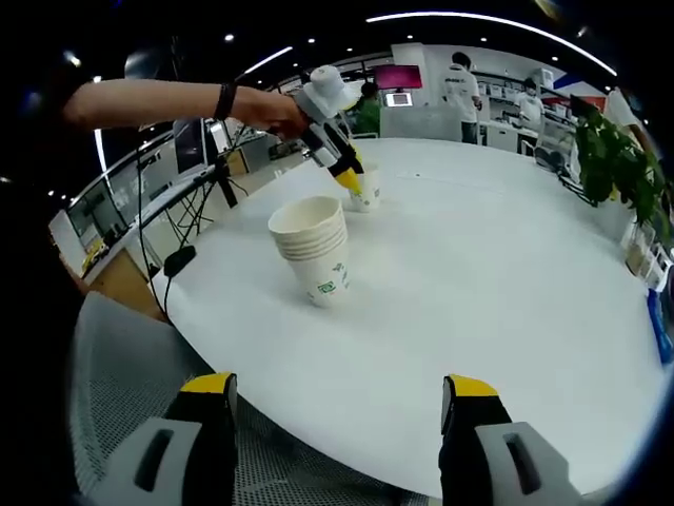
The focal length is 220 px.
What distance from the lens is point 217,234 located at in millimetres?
510

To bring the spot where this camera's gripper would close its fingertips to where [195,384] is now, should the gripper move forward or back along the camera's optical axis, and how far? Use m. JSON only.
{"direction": "back", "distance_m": 0.048}

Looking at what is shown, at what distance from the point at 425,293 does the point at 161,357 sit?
14.60 inches

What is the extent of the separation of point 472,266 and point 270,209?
47.9 centimetres

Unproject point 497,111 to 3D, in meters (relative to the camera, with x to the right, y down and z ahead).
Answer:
(2.580, -2.563, 2.172)

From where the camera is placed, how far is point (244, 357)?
233 mm

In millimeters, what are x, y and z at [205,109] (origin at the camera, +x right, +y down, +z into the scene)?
(-180, -219, 202)

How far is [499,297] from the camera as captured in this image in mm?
219

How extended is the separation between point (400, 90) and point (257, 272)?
3.23 meters

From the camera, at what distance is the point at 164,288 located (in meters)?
0.39

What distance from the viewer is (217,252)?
436 mm

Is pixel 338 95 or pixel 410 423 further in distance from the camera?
pixel 338 95

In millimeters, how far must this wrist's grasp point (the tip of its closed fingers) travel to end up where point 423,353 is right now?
106

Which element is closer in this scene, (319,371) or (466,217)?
(319,371)

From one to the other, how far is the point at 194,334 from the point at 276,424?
0.641 ft

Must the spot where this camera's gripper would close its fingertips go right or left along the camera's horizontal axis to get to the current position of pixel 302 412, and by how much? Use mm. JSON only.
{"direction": "left", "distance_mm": 45}

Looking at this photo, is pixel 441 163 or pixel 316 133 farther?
pixel 441 163

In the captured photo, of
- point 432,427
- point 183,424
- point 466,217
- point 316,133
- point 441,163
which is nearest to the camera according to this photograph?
point 183,424

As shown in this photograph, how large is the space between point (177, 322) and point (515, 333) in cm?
48.8

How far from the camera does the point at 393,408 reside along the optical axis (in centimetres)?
16.5

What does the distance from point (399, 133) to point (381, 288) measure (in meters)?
1.04

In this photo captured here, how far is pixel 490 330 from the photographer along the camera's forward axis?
0.635ft

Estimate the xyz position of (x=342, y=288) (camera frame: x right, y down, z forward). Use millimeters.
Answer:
(5, 22, 253)

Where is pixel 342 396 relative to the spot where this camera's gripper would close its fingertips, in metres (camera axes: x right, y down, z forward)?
(-0.007, 0.064, 0.055)

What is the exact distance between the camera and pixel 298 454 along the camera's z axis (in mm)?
145

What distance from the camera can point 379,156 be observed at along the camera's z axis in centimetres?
73.5

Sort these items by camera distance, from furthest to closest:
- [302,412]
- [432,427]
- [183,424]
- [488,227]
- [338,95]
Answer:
1. [488,227]
2. [338,95]
3. [302,412]
4. [432,427]
5. [183,424]
